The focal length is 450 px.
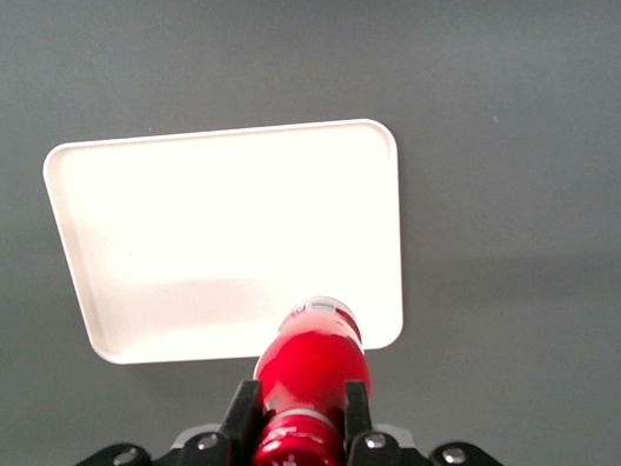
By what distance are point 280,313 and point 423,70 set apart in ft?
1.033

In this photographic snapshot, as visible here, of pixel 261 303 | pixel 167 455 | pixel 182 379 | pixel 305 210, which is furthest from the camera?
pixel 182 379

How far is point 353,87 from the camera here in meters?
0.469

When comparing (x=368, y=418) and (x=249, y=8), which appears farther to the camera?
(x=249, y=8)

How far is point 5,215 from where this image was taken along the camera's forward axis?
524 millimetres

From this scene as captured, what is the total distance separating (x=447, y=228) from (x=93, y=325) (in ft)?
1.450

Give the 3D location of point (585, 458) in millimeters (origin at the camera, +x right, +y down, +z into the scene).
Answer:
(377, 309, 593)

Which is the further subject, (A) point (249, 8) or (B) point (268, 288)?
(B) point (268, 288)

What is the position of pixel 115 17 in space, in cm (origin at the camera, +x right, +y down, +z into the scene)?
(-19.2, -21.4, 46.0)

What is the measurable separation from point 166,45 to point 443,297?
408 mm

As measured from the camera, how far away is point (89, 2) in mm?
457

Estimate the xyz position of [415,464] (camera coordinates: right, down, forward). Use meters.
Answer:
(0.025, 0.054, 0.102)

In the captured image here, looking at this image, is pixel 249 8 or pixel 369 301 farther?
pixel 369 301

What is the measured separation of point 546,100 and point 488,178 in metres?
0.096

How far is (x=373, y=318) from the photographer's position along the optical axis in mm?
541

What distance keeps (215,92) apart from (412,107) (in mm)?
204

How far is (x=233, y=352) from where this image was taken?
0.564 m

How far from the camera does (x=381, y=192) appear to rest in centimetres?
49.8

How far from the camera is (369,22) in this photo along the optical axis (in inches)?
17.77

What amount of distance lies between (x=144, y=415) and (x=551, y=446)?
0.548m

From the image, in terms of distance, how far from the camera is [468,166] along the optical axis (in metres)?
0.487

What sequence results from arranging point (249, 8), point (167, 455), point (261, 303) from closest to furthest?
point (167, 455), point (249, 8), point (261, 303)

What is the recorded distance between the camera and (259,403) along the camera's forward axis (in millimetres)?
141
